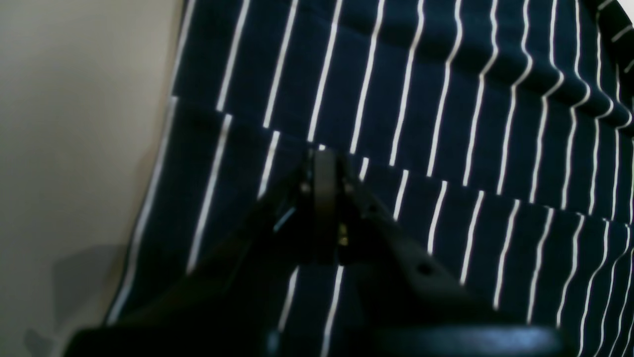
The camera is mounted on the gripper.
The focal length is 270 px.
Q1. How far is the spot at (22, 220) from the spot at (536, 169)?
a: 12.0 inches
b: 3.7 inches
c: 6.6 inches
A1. a

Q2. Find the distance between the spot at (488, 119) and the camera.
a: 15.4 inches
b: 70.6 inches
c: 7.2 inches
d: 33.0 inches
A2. c

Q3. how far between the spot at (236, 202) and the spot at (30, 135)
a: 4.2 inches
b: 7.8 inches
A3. a

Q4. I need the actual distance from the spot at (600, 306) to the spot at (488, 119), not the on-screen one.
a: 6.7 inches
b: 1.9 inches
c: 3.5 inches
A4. a

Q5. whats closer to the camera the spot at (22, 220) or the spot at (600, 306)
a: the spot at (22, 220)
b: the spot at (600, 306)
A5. a

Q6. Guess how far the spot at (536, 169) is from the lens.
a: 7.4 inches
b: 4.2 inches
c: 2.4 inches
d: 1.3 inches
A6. a

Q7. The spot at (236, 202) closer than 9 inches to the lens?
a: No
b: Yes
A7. b

